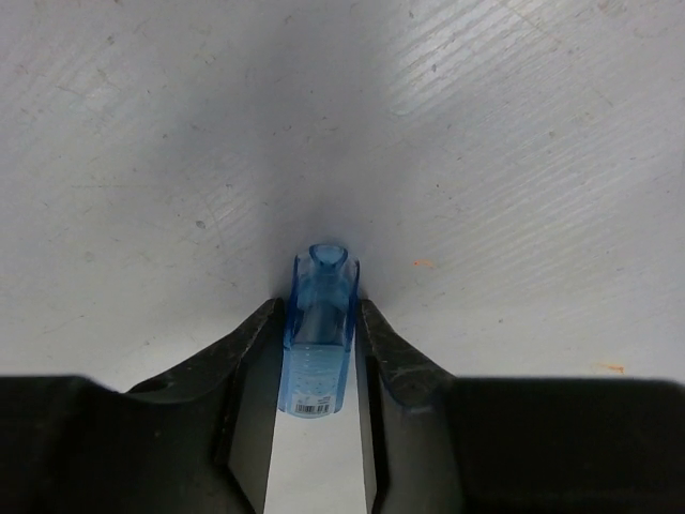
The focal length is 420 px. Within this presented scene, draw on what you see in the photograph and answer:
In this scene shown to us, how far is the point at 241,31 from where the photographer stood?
9.4 centimetres

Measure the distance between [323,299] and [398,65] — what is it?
0.234ft

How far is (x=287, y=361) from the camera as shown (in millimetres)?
146

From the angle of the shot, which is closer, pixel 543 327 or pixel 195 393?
pixel 195 393

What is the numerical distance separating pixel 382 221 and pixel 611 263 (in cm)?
7.9

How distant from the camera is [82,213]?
0.12m

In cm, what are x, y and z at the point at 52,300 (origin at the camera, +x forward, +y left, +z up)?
(14.8, 10.0, -1.4)

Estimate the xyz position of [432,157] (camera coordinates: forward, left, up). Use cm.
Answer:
(11.4, -2.7, 2.8)

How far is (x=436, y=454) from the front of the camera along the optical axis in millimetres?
41

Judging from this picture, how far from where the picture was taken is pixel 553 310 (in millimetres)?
152

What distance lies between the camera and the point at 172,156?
11.3cm

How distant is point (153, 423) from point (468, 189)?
0.332 ft

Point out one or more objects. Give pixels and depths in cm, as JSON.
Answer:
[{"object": "white table", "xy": [482, 161], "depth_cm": 11.4}, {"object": "light-blue clip", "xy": [318, 348], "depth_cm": 14.1}]

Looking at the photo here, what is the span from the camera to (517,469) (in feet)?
0.10

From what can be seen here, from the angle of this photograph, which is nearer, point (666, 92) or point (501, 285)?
point (666, 92)

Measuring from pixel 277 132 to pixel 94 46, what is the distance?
0.149 feet

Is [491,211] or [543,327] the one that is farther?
[543,327]

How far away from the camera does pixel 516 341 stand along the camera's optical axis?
0.536 feet
